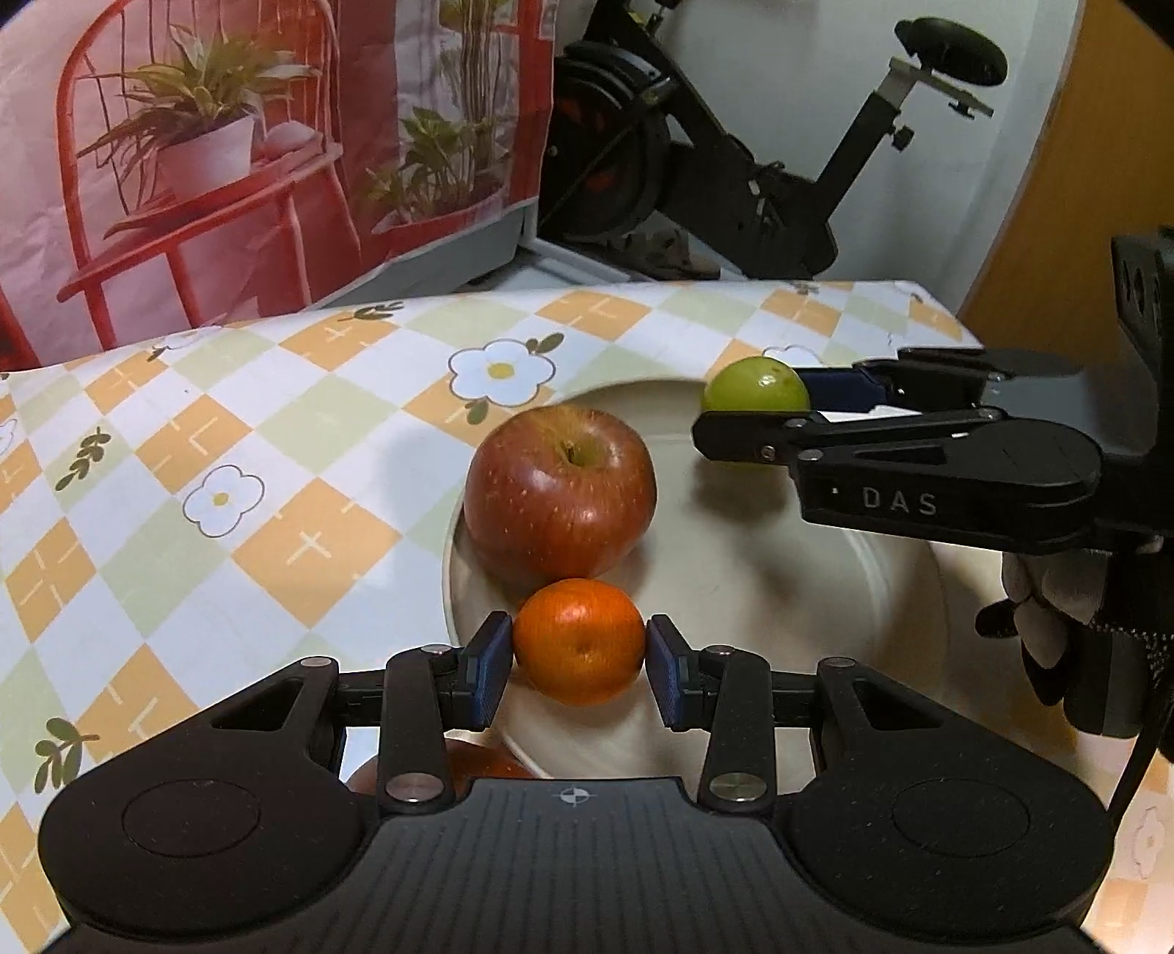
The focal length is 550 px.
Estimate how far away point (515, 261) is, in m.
1.233
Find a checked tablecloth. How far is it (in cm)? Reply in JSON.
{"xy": [220, 455], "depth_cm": 23.1}
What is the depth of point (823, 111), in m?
0.914
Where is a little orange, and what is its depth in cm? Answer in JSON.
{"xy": [579, 639], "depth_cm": 14.0}
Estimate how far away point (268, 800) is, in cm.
5.2
